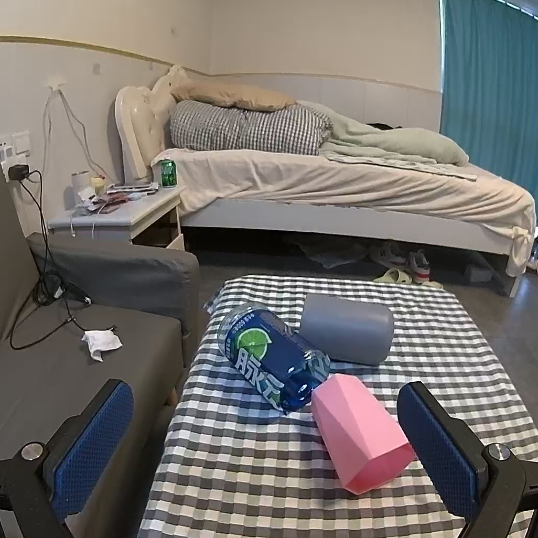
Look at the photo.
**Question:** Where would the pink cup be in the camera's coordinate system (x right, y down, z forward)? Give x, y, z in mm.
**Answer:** [73, 110, 201]

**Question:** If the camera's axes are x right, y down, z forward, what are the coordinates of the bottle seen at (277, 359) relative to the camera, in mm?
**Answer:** [12, 60, 283]

